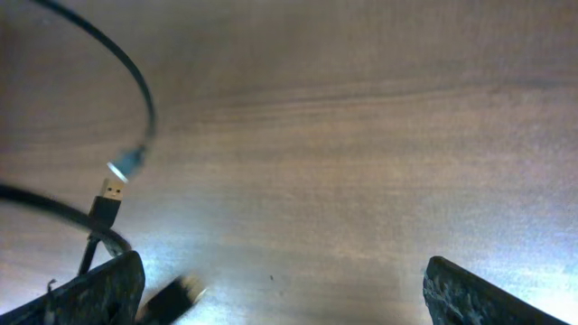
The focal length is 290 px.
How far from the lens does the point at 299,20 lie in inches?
15.49

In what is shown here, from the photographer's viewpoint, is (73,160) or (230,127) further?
(73,160)

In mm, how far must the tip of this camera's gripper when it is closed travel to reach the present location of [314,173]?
283

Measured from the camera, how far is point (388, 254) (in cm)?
33.8

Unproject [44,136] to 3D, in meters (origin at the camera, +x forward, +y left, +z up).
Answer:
(0.581, 0.484, 0.051)

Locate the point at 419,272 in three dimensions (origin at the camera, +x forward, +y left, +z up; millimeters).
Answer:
(325, -149, -123)

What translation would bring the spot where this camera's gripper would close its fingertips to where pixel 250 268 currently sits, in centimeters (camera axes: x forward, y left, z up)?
(30.7, 4.9, -11.1)

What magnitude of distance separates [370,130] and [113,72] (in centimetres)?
45.9

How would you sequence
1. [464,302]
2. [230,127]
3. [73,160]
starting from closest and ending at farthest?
[464,302] → [230,127] → [73,160]

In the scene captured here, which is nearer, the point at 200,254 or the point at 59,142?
the point at 200,254

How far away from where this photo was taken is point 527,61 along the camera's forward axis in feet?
0.979

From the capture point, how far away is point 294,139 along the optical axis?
38.6cm

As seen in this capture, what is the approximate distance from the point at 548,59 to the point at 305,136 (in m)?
0.265

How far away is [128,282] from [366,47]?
0.356m

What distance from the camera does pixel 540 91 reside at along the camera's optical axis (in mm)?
293

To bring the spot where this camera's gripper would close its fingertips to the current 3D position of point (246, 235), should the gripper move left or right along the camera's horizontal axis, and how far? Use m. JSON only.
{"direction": "left", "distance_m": 0.055}

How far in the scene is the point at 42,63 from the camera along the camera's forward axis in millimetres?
596

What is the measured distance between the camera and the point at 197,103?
1.467 feet

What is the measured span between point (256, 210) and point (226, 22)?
0.928 feet

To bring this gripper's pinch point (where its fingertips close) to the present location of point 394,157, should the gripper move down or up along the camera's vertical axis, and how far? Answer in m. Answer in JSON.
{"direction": "up", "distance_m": 0.040}

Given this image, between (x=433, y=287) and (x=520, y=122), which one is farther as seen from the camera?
(x=520, y=122)

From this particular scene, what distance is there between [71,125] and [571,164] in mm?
740

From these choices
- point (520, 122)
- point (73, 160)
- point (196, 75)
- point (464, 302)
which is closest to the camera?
point (464, 302)

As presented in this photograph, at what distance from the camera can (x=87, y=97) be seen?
1.774ft

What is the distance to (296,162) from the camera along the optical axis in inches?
15.13

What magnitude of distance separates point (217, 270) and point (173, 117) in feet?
0.797

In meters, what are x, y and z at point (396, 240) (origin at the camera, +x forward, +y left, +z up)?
(0.336, -0.126, -0.090)
